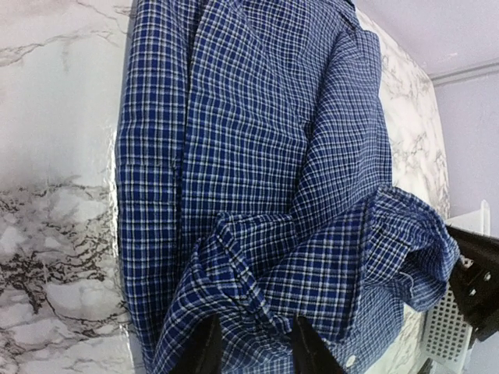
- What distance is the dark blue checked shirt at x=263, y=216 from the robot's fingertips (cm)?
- 7.2cm
